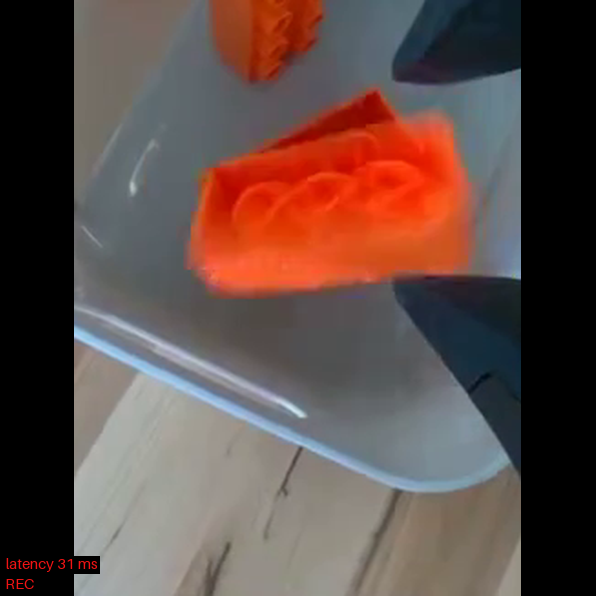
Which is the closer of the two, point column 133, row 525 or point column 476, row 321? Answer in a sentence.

Pretty sure it's point column 476, row 321.

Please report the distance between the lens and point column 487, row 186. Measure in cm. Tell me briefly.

About 20.9 cm from the camera.

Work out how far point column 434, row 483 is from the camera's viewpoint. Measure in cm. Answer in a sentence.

It's 11.4 cm away.

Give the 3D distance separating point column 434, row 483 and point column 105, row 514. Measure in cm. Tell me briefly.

~11.8 cm

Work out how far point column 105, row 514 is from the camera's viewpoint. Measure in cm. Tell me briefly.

About 19.1 cm from the camera.

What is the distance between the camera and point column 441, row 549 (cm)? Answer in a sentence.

I'd say 19.7 cm.

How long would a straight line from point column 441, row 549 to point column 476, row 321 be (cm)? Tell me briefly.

Around 14.7 cm.

